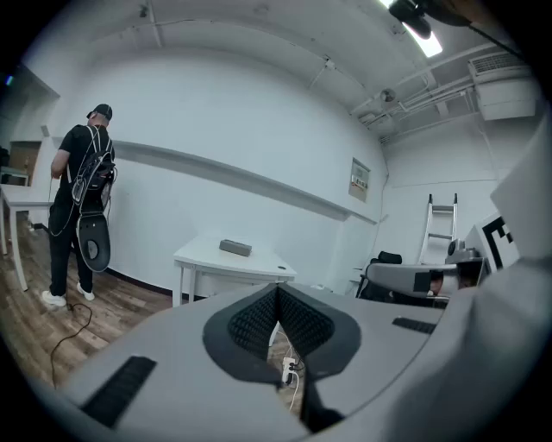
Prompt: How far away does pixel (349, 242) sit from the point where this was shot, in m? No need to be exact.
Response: 1.84 m

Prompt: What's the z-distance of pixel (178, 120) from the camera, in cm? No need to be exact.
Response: 92 cm

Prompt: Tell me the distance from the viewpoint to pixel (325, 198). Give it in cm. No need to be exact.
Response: 153 cm

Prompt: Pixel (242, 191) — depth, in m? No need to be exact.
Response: 1.36 m

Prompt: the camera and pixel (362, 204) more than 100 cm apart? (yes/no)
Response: yes

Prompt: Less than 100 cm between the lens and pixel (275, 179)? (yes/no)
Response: no

